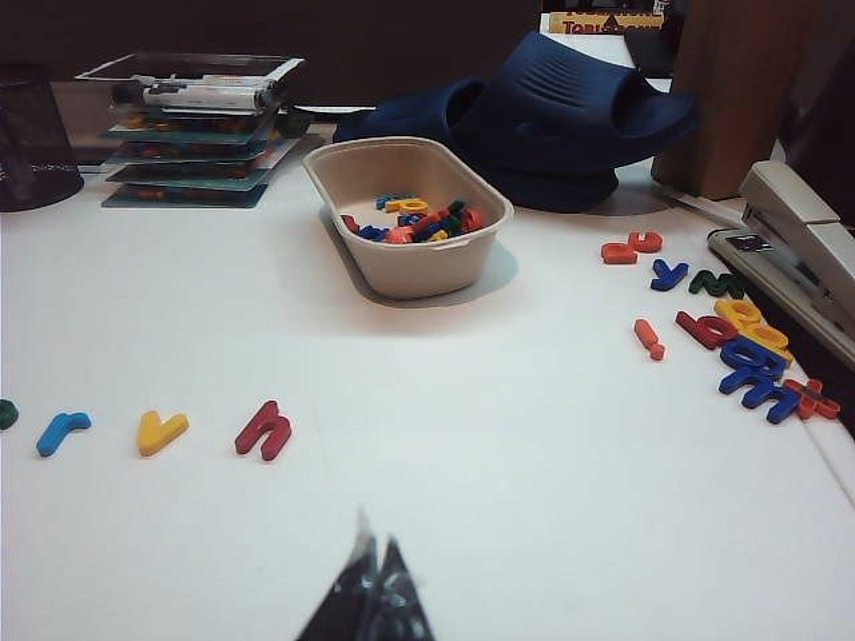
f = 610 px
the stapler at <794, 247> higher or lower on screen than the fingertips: higher
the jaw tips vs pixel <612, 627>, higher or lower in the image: higher
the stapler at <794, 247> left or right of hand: right
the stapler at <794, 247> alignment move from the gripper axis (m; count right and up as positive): [0.22, -0.08]
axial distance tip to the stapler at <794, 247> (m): 0.28
